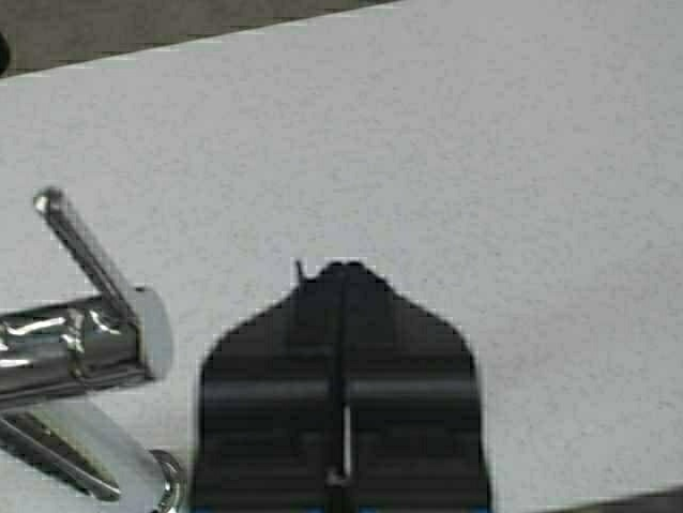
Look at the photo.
Q: How far is the spot at pixel (551, 383) away from the spot at pixel (451, 116) in mm?
A: 229
Q: the depth at the lever at (90, 269) in mm?
A: 219
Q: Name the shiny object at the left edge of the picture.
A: It is a chrome faucet with a stick-like handle.
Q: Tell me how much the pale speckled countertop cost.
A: I can't tell what the countertop cost from a photo.
Q: i need the depth for the spot at pixel (195, 148)
In mm, please.
A: 549
Q: Depth estimate for the spot at pixel (139, 106), please. In mm, please.
A: 584
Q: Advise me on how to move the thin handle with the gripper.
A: Push or lift it gently near its free end, without forcing it past its stop or knocking the shiny metal body.
